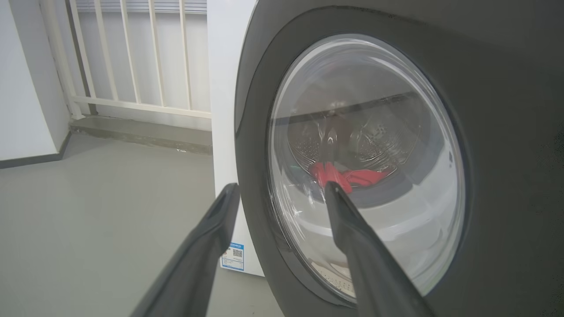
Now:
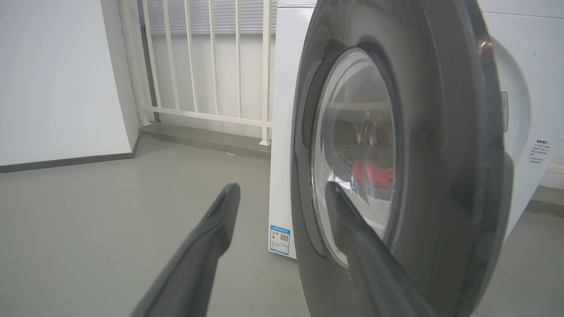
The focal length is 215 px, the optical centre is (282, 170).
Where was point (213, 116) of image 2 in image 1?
[158, 107]
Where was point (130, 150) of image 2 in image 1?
[56, 151]
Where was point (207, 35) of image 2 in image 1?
[146, 14]
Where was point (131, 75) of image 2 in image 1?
[55, 59]
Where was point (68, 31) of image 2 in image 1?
out of view
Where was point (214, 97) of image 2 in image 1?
[159, 87]
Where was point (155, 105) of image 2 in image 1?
[88, 96]
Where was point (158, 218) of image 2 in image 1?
[87, 236]
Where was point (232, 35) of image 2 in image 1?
[176, 14]
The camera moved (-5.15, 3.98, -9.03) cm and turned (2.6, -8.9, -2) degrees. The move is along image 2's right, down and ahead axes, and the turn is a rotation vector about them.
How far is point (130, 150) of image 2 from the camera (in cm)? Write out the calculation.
In image 1: (56, 151)
Lens distortion: too large to triangulate
Depth by eye ≈ 149.2 cm
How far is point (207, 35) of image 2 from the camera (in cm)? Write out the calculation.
In image 1: (146, 14)
Lens distortion: too large to triangulate
Depth by eye ≈ 141.1 cm
